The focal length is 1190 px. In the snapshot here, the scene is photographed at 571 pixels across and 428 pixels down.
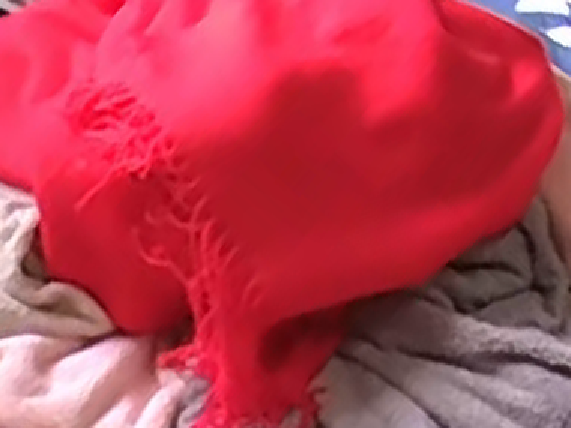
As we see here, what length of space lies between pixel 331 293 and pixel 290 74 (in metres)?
0.119

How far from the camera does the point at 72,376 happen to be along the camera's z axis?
0.657 metres

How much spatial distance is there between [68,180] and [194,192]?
0.078m

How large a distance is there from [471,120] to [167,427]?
230 mm

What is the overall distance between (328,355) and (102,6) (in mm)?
245

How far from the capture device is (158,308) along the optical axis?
681mm

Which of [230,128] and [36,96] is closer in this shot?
[230,128]

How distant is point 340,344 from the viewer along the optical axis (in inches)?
26.38

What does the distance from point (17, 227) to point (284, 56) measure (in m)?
0.175

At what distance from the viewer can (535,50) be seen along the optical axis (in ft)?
2.259

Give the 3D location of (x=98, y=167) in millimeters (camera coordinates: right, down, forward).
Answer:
(-95, -24, 628)

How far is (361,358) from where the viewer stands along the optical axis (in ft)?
2.159

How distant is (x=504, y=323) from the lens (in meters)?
0.655

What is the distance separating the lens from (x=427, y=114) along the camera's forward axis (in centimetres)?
61.8

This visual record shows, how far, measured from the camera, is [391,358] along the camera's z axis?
652mm

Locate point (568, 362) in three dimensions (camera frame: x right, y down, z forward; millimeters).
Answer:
(150, 80, 622)

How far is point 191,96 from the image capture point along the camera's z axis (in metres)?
0.613

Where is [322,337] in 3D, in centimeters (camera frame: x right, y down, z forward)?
(2.1, 6.9, 67.1)

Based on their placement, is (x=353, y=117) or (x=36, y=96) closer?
(x=353, y=117)

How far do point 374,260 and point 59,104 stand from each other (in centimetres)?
19.6
